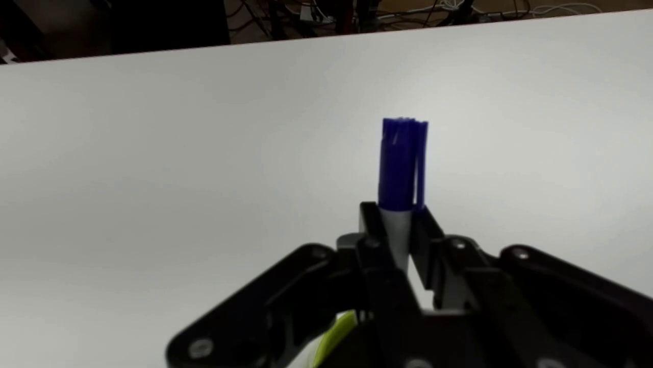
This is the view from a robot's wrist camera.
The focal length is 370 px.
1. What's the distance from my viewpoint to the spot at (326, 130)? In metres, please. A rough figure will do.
0.40
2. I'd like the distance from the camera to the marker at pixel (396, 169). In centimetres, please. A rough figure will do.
15
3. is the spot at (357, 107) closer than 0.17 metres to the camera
No
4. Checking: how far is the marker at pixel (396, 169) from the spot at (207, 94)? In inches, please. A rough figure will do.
12
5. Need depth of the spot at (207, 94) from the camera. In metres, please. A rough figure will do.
0.40
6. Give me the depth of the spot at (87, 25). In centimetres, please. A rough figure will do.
131
